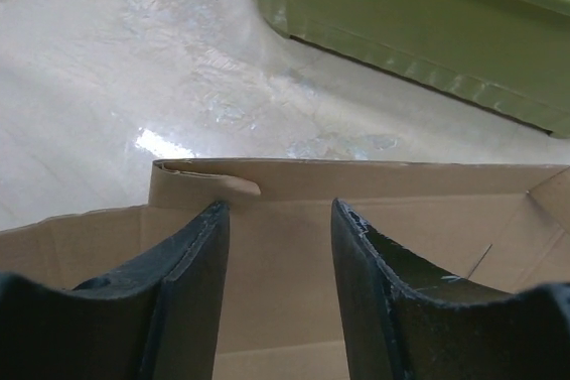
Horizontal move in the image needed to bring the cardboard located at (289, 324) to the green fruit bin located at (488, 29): right.
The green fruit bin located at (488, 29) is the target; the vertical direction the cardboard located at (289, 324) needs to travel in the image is up.
